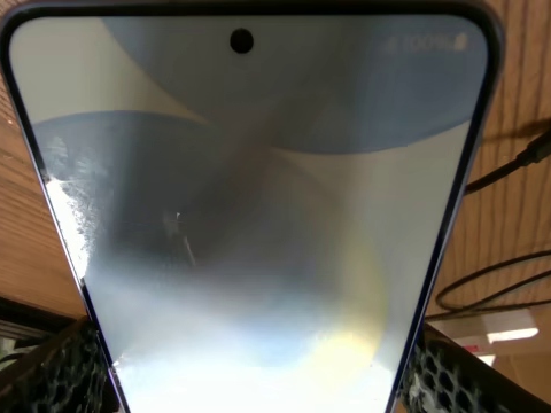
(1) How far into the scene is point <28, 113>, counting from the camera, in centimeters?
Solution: 6.3
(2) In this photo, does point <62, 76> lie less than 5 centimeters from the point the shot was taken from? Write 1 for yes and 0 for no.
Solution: 0
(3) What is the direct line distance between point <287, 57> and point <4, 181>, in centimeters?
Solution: 19.4
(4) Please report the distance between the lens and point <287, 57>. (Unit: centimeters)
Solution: 5.9
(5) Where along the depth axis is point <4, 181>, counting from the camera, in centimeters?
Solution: 18.8
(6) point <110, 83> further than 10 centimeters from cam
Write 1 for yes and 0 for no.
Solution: 0
